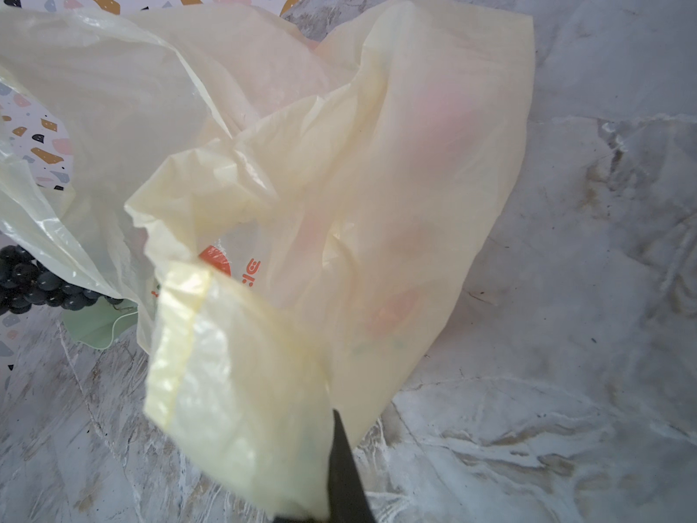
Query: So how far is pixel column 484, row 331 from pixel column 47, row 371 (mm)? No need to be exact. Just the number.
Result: 693
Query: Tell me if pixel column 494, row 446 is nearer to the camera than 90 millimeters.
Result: No.
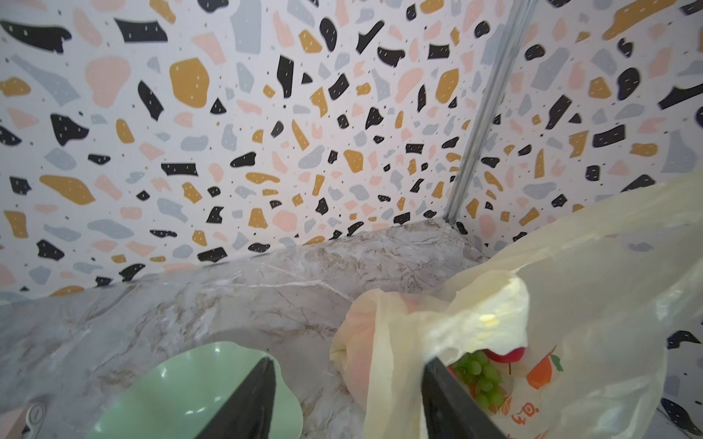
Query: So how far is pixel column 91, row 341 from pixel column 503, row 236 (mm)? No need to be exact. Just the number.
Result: 849
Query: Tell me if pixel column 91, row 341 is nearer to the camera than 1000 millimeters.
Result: Yes.
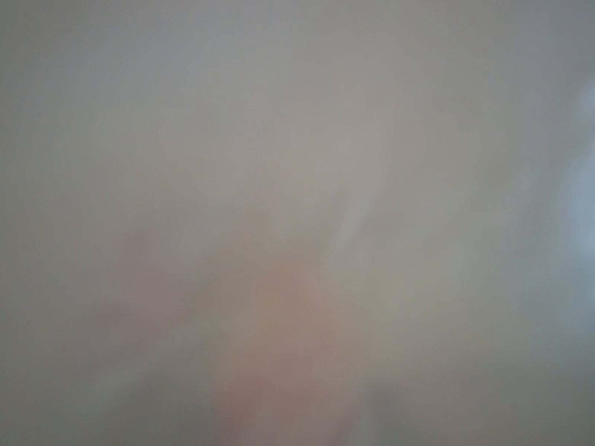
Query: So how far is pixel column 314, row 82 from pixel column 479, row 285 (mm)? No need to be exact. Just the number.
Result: 216
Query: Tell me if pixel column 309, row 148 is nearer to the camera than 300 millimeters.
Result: Yes.
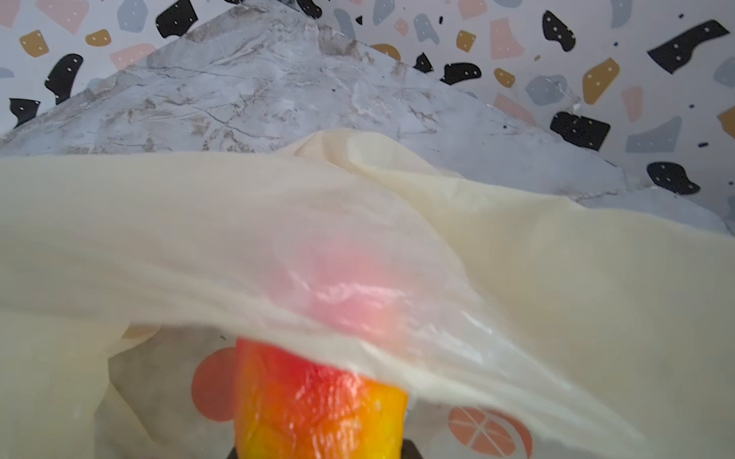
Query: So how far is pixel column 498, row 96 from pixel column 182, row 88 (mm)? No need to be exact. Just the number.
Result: 369
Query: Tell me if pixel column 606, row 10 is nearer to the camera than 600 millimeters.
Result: Yes.
